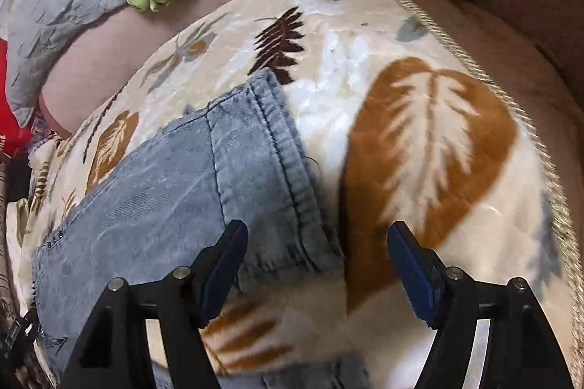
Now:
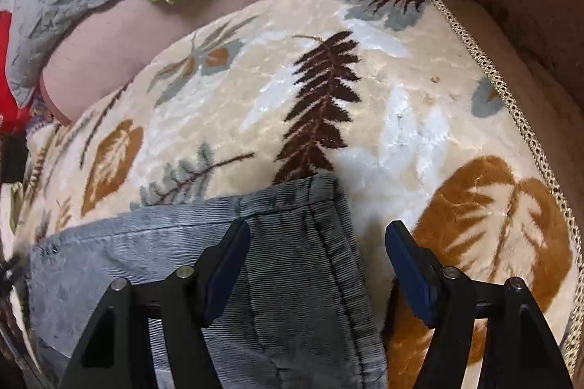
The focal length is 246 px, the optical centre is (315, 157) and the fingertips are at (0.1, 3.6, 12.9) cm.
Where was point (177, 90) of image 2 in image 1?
[166, 77]
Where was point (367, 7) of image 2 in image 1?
out of view
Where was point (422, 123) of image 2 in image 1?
[348, 50]
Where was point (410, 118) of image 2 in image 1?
[340, 49]
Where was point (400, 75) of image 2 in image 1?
[332, 24]
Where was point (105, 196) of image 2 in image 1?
[107, 172]
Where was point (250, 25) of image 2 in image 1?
[222, 21]
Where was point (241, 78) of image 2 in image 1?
[216, 56]
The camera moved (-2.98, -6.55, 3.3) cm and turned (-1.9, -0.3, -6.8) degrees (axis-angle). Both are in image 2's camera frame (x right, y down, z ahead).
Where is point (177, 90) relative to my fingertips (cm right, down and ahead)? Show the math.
Same point in image 1: (166, 77)
Lens distortion: too large to triangulate
Estimated depth: about 24.7 cm
Right of the camera: about -16.0 cm
Down from the camera: about -7.8 cm
Offset = (right, down, depth) - fingertips = (-16.0, -7.8, 24.7) - (0.1, 3.6, 12.9) = (-16.1, -11.4, 11.8) cm
Would closing now pinch that exact spot? no
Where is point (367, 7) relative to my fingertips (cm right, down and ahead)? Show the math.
Same point in image 1: out of view, so can't triangulate
Estimated depth: about 22.3 cm
Right of the camera: about 5.6 cm
Down from the camera: about -16.0 cm
Offset = (right, down, depth) - fingertips = (5.6, -16.0, 22.3) - (0.1, 3.6, 12.9) = (5.5, -19.6, 9.4) cm
Would closing now pinch that exact spot? no
